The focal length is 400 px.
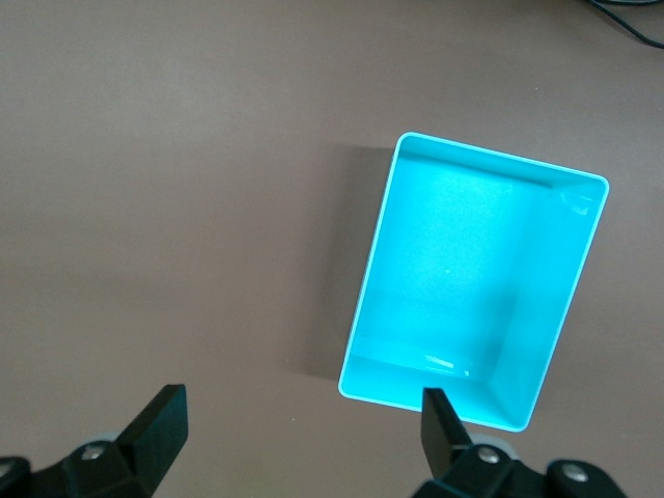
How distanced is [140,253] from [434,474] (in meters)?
0.541

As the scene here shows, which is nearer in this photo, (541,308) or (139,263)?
(541,308)

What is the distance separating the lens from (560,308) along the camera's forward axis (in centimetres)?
47.3

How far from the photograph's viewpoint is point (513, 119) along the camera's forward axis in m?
0.526

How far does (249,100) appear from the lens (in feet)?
1.735

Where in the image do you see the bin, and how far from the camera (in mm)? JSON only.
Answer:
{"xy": [473, 269], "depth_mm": 560}

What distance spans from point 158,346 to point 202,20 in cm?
45.5

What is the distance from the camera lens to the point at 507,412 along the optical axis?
1.715 ft

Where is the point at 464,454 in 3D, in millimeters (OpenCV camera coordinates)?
(35, 55, 107)

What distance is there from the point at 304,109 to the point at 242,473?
1.830ft

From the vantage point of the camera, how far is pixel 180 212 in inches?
21.93

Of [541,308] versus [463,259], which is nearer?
[541,308]

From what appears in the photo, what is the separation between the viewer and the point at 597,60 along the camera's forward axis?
51.1 cm

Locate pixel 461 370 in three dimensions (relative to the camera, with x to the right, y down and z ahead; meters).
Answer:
(0.186, 0.177, 0.588)

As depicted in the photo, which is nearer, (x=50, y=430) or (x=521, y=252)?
(x=521, y=252)

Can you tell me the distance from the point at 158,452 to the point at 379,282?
0.458 meters

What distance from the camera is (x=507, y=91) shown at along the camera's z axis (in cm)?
52.0

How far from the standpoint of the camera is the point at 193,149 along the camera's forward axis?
542mm
